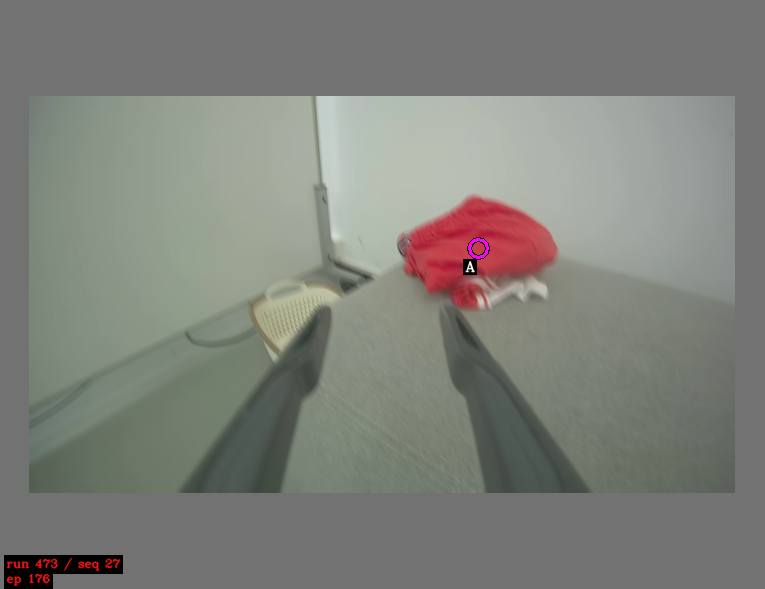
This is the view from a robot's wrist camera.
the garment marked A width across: 21.0cm
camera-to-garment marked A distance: 33.0cm
